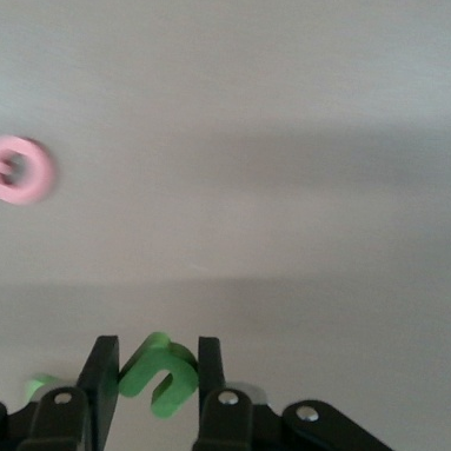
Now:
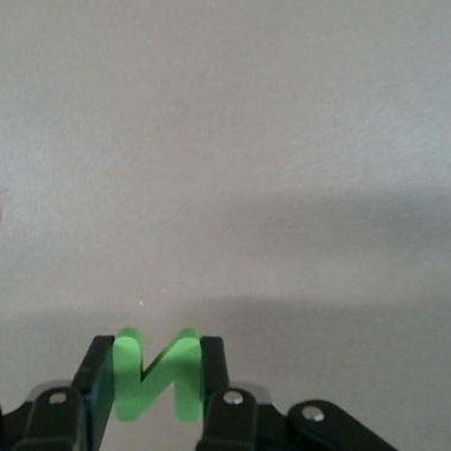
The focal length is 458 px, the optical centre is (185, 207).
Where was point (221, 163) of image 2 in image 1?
[293, 127]
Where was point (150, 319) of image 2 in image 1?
[209, 282]
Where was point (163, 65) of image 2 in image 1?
[237, 18]
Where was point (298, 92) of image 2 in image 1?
[379, 55]
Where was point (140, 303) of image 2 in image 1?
[201, 266]
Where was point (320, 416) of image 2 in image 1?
on the gripper
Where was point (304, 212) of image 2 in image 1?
[372, 182]
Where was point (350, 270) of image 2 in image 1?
[412, 241]
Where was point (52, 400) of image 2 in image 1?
on the gripper
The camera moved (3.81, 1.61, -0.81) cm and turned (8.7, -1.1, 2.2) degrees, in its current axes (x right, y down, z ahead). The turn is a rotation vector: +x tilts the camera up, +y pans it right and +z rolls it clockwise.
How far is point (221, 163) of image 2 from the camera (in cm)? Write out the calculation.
Same point in image 1: (293, 127)
Lens distortion: small
Corrected for the turn = (293, 127) rotated by (-8.7, 1.1, -2.2) degrees = (299, 193)
Disparity in x = 299 − 221 = 78 px
Pixels from centre = 299 − 185 = 114 px
Depth = (focal length × move right − pixels from centre × move ahead) ÷ disparity = (458 × 3.81 − 114 × (-0.81)) ÷ 78 = (1744.98 − (-92.34)) ÷ 78 = 1837.32 ÷ 78 = 23.6 cm
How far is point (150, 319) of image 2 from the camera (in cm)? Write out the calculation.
Same point in image 1: (209, 282)
Lens distortion: small
Corrected for the turn = (209, 282) rotated by (-8.7, 1.1, -2.2) degrees = (223, 355)
Disparity in x = 223 − 150 = 73 px
Pixels from centre = 223 − 185 = 38 px
Depth = (focal length × move right − pixels from centre × move ahead) ÷ disparity = (458 × 3.81 − 38 × (-0.81)) ÷ 73 = (1744.98 − (-30.78)) ÷ 73 = 1775.76 ÷ 73 = 24.3 cm
